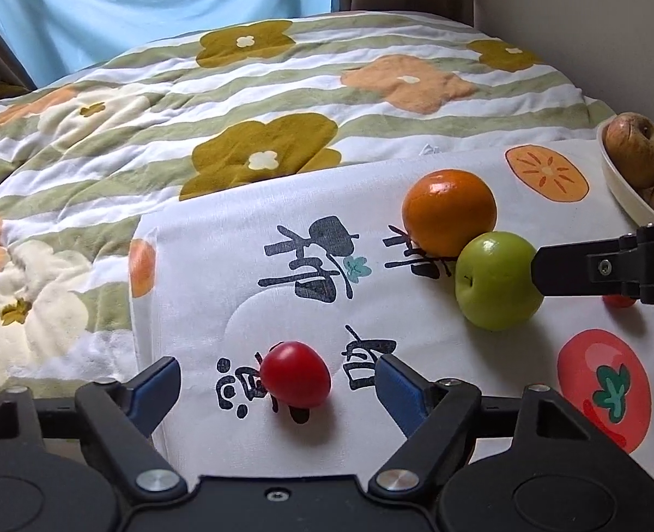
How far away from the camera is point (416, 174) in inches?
12.75

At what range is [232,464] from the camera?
0.180m

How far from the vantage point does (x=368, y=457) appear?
0.184 metres

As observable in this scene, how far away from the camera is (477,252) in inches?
8.24

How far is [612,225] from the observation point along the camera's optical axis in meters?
0.290

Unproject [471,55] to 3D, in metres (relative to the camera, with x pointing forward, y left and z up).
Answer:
(0.956, -0.408, 0.567)

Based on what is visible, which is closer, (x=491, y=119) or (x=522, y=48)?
(x=491, y=119)

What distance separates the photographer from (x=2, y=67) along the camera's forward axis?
979 millimetres

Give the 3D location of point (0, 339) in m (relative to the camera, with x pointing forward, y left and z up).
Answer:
(0.418, 0.442, -0.101)

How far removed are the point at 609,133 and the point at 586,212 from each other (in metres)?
0.092

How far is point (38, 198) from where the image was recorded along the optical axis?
2.051ft

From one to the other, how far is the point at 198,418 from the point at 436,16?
148.4 cm

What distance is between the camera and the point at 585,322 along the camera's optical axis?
0.232 m

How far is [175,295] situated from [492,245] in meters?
0.191

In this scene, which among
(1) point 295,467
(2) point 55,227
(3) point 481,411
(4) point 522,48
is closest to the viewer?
(3) point 481,411

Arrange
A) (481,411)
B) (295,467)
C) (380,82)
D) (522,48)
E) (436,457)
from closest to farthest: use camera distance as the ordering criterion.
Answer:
(436,457)
(481,411)
(295,467)
(380,82)
(522,48)

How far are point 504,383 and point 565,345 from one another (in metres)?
0.055

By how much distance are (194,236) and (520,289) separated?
21.6cm

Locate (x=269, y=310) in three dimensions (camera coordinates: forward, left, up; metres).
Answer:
(0.240, 0.034, -0.027)

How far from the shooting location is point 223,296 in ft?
0.806

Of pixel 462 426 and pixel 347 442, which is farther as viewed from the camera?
pixel 347 442

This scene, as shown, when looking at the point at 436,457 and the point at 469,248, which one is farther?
the point at 469,248

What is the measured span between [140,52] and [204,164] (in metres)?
0.628
